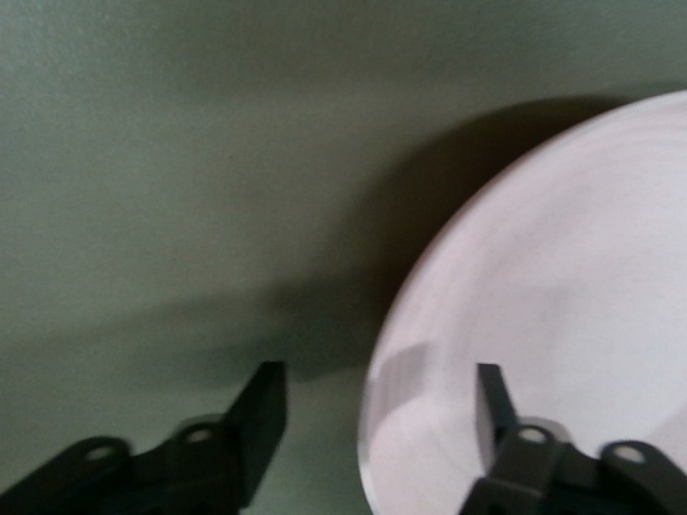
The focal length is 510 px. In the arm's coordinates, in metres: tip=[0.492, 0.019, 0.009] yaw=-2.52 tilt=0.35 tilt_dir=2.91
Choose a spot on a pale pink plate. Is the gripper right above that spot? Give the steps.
Pale pink plate: pixel (636, 271)
Where the gripper would land: (379, 407)
Error right in the picture ~ 0.096 m
Error up in the picture ~ 0.031 m
Picture right, in the arm's axes = (cos(yaw), sin(yaw)) = (cos(-2.52), sin(-2.52)) = (-0.813, -0.582)
Picture up, in the arm's axes = (-sin(yaw), cos(yaw)) = (0.582, -0.813)
Move = error right * picture right + error up * picture up = 0.096 * (-0.813, -0.582) + 0.031 * (0.582, -0.813) = (-0.060, -0.081) m
Goal = tip + move = (0.492, 0.019) + (-0.060, -0.081) = (0.432, -0.062) m
Distance to move = sqrt((-0.060)**2 + (-0.081)**2) = 0.101 m
Lined up (within 0.02 m)? 0.101 >= 0.02, so no
